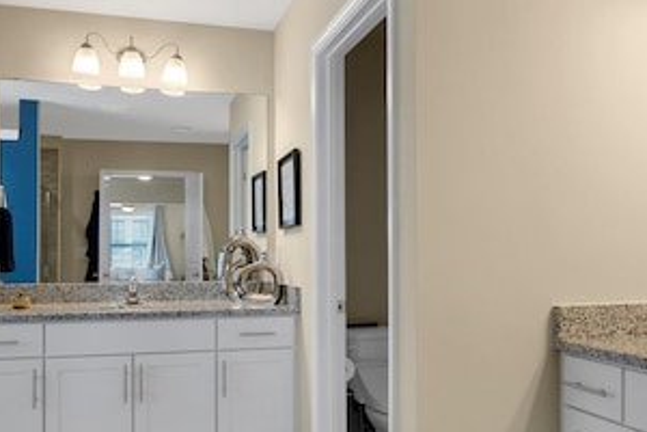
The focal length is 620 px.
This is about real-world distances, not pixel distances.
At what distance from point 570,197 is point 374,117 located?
73.5 inches

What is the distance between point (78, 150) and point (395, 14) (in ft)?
7.25

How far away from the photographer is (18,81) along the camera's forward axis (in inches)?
130

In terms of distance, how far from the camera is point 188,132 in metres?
3.71

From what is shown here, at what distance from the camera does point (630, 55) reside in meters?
2.09

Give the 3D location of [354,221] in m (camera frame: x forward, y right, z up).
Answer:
(3.65, 0.18, -0.04)

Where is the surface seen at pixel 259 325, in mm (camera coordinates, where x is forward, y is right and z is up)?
(3082, -322, -554)

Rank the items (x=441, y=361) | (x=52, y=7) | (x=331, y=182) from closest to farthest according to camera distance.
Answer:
(x=441, y=361), (x=331, y=182), (x=52, y=7)

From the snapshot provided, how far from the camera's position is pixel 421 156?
1.83 meters

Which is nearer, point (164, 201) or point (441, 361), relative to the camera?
point (441, 361)

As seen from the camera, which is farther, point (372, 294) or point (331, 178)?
point (372, 294)

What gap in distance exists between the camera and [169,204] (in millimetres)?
3665

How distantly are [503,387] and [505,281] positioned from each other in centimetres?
32

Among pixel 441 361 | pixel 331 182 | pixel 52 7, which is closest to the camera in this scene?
pixel 441 361

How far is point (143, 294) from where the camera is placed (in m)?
3.49

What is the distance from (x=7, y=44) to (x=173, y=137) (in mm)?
962

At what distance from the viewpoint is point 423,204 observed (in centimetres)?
182

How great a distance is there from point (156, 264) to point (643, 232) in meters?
2.54

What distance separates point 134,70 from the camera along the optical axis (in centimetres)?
335

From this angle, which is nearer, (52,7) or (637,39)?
(637,39)

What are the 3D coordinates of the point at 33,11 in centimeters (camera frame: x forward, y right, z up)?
(334, -153, 106)

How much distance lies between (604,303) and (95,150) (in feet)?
9.07

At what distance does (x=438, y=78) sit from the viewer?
1.87 meters
